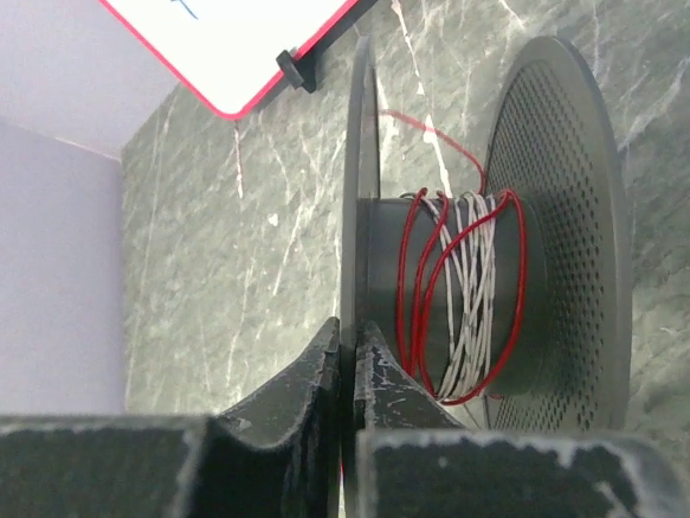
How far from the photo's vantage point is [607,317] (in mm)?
126

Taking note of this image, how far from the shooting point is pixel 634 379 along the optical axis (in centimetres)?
24.1

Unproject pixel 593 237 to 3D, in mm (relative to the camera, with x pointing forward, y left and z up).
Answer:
(135, -68, 6)

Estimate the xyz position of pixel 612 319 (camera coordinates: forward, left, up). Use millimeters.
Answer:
(123, -67, -15)

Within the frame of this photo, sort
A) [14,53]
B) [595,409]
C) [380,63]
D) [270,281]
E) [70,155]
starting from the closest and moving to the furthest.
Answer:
1. [595,409]
2. [380,63]
3. [270,281]
4. [14,53]
5. [70,155]

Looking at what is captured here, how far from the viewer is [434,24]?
0.37m

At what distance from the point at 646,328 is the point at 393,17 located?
0.30 metres

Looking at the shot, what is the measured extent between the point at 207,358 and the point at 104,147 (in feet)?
1.41

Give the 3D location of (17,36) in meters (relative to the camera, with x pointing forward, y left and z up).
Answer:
(0.593, 0.365, 0.248)

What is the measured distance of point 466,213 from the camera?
0.606ft

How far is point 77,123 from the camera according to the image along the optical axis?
730 millimetres

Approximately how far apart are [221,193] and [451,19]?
0.30 m

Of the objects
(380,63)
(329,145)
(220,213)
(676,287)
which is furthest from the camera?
(220,213)

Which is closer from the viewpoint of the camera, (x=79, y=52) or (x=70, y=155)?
(x=79, y=52)

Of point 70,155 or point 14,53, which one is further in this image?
point 70,155

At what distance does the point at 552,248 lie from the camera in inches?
6.52

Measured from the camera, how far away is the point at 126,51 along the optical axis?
2.056 ft

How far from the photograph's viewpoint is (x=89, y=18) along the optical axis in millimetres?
581

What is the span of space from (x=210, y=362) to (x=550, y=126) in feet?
1.42

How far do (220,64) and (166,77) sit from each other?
0.757 feet

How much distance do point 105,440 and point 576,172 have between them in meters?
0.15

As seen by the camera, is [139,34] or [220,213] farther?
[220,213]

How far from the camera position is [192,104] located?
63.5 centimetres
